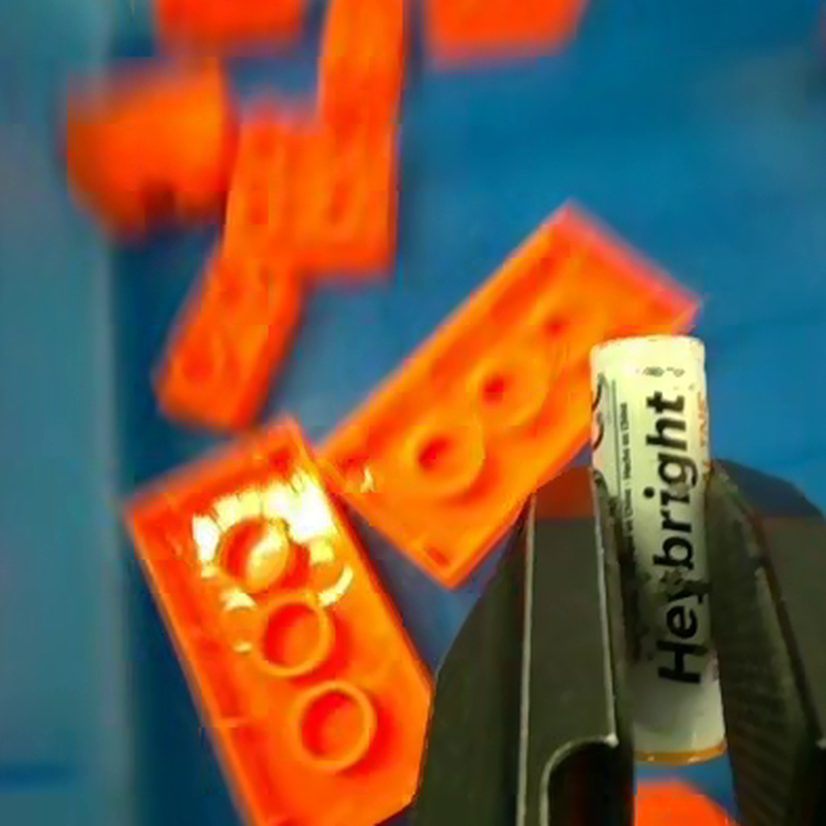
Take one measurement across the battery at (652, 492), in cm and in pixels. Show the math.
Physical size ≈ 4.8 cm
Opposite edges: (645, 338), (666, 759)
Apparent size = √((666 − 645)² + (759 − 338)²) = 422 px
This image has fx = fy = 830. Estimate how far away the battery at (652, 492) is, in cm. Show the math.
Depth = focal length × physical size / apparent size = 830 × 4.8 / 422 = 9.4 cm
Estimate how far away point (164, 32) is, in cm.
19.5
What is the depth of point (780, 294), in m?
0.169
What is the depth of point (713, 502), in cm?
9.1
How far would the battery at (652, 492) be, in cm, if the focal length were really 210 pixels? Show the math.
Depth = focal length × physical size / apparent size = 210 × 4.8 / 422 = 2.4 cm
